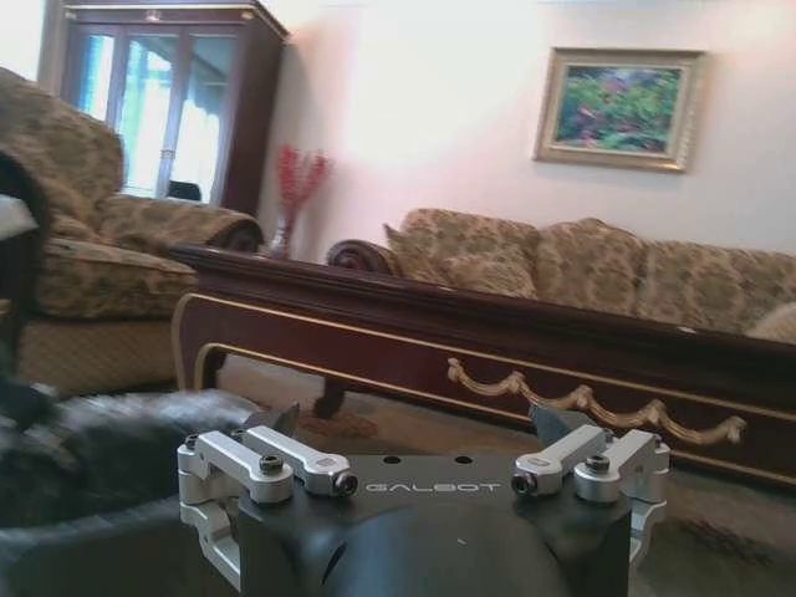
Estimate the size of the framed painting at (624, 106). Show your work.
Actual size ≈ 83.5 cm
Edge pixels: (543, 99), (703, 113)
Apparent size = √((703 − 543)² + (113 − 99)²) = 161 px
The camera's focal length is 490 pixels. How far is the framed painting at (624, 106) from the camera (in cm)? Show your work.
Distance = focal length × actual size ÷ apparent size = 490 × 83.5 ÷ 161 = 254.1 cm
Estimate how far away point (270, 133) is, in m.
3.362
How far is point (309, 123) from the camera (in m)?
3.291
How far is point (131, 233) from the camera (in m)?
1.771
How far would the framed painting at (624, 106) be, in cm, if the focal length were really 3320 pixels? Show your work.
Distance = focal length × actual size ÷ apparent size = 3320 × 83.5 ÷ 161 = 1721.9 cm
